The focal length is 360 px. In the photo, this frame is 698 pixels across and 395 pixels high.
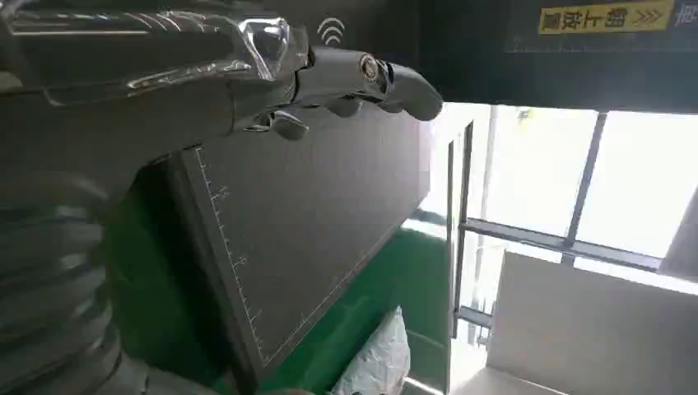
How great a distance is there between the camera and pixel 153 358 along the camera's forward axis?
0.770ft

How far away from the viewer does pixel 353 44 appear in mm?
319
